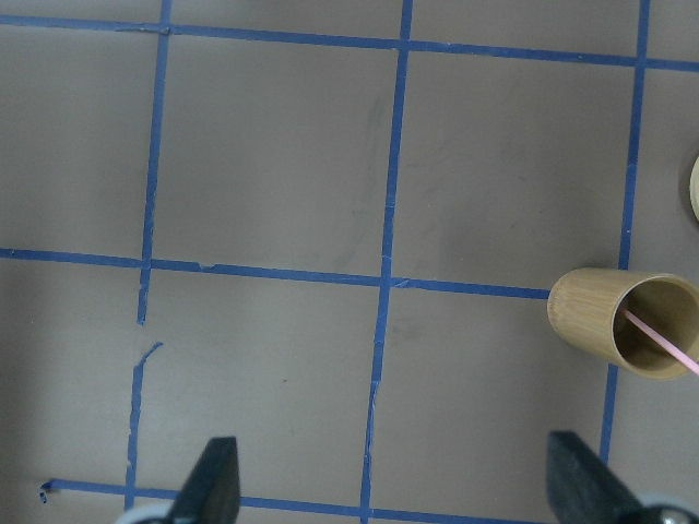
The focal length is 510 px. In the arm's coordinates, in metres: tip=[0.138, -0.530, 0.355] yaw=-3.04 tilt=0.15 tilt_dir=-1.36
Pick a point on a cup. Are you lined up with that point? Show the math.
Cup: pixel (588, 297)
Going straight down, the gripper lands at: (371, 330)
Gap right in the image ≈ 0.183 m
Gap up in the image ≈ 0.034 m
Image right, in the arm's axes = (cos(yaw), sin(yaw)) = (cos(-3.04), sin(-3.04)) = (-0.995, -0.101)
Image up, in the arm's axes = (-sin(yaw), cos(yaw)) = (0.101, -0.995)
Move = gap right * image right + gap up * image up = 0.183 * (-0.995, -0.101) + 0.034 * (0.101, -0.995) = (-0.179, -0.052) m
Target = tip + move = (0.138, -0.530) + (-0.179, -0.052) = (-0.041, -0.582) m
Distance to move = sqrt((-0.179)^2 + (-0.052)^2) = 0.186 m
Lined up (within 0.02 m)? 0.186 >= 0.02, so no
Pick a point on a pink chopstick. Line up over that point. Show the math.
Pink chopstick: pixel (661, 341)
Going straight down, the gripper lands at: (371, 330)
Gap right in the image ≈ 0.230 m
Gap up in the image ≈ -0.001 m
Image right, in the arm's axes = (cos(yaw), sin(yaw)) = (cos(-3.04), sin(-3.04)) = (-0.995, -0.101)
Image up, in the arm's axes = (-sin(yaw), cos(yaw)) = (0.101, -0.995)
Move = gap right * image right + gap up * image up = 0.230 * (-0.995, -0.101) + (-0.001) * (0.101, -0.995) = (-0.229, -0.022) m
Target = tip + move = (0.138, -0.530) + (-0.229, -0.022) = (-0.091, -0.552) m
Distance to move = sqrt((-0.229)^2 + (-0.022)^2) = 0.230 m
Lined up to begin with (within 0.02 m)? 0.230 >= 0.02, so no
